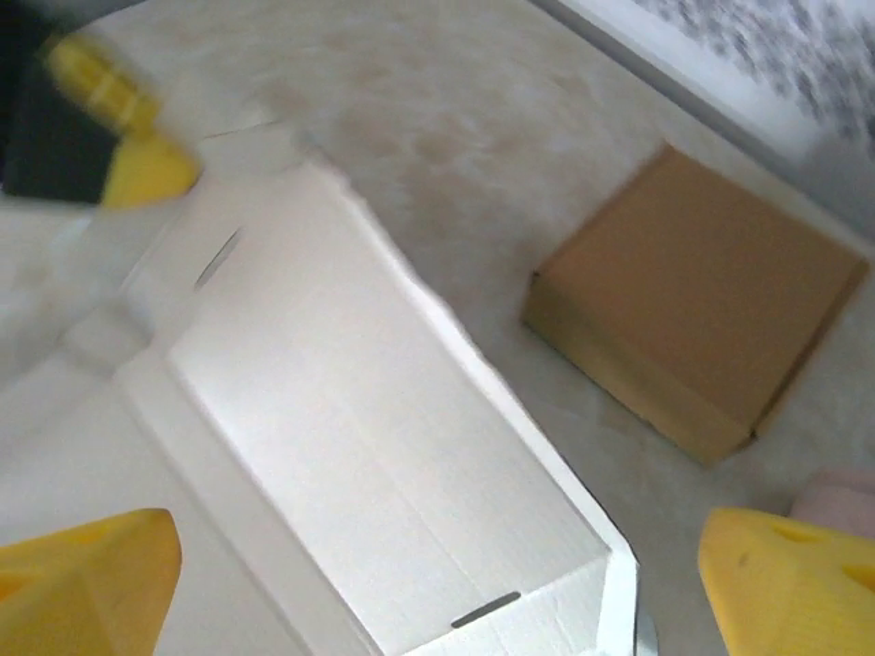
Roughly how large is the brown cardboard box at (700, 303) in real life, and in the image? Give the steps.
Physical size ~ 14.7 cm
Edge pixels: (585, 223), (798, 371)
Apparent size = sqrt((798 - 585)**2 + (371 - 223)**2) = 259 px
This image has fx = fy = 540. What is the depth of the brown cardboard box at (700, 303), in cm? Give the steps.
Distance from the camera = focal length * physical size / apparent size = 540 * 14.7 / 259 = 30.6 cm
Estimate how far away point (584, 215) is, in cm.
41.2
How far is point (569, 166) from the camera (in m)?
0.44
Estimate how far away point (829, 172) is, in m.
0.42
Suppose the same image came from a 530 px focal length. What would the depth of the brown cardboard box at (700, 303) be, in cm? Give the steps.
Distance from the camera = focal length * physical size / apparent size = 530 * 14.7 / 259 = 30.1 cm
